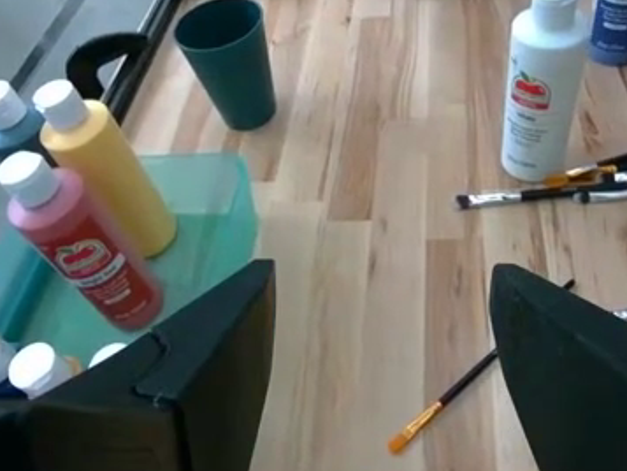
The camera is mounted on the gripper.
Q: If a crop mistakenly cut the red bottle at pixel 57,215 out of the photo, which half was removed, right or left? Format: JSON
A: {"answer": "left"}
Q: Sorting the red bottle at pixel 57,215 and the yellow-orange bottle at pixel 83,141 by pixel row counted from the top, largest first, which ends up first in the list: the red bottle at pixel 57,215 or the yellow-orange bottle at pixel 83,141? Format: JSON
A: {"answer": "the red bottle"}
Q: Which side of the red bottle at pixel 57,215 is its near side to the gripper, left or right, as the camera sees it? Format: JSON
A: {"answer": "right"}
